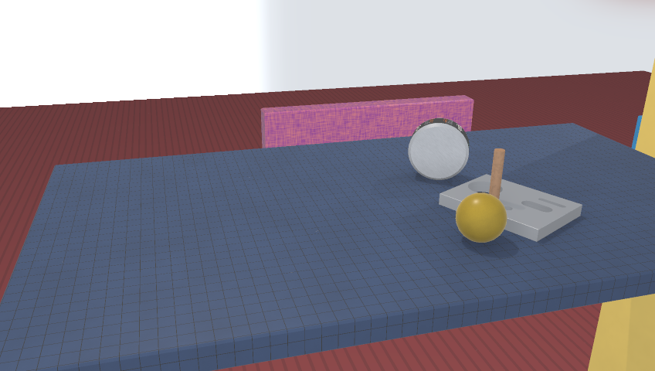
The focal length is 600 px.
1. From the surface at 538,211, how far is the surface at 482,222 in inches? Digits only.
4.6
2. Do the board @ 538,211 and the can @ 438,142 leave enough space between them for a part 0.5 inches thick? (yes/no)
Yes.
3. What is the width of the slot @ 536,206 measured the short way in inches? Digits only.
0.7
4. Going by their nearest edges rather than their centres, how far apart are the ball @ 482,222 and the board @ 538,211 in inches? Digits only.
0.8
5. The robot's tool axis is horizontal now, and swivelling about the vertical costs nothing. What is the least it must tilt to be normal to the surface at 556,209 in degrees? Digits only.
87
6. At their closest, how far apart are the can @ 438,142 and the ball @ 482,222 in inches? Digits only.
5.7
